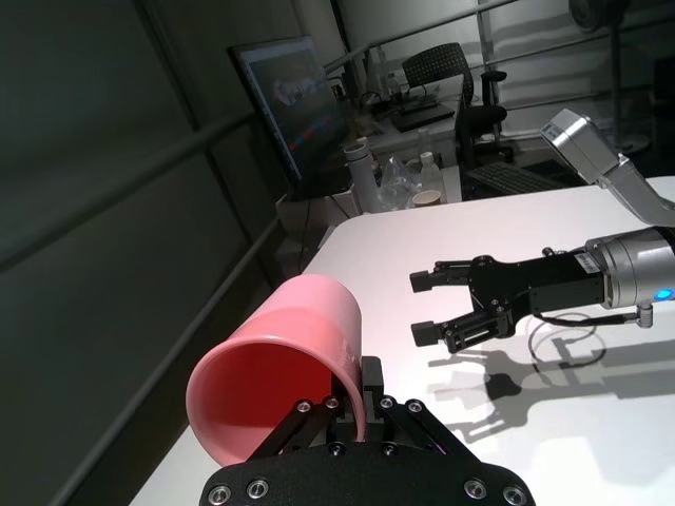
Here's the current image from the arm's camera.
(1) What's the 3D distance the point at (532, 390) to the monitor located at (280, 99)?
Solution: 94.0 cm
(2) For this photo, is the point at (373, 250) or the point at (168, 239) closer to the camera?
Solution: The point at (373, 250)
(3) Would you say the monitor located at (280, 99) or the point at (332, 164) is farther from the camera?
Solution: The point at (332, 164)
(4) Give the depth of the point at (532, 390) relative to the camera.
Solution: 38.3 cm
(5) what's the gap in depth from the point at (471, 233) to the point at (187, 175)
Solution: 60.7 cm
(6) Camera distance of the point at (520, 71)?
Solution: 286.8 cm
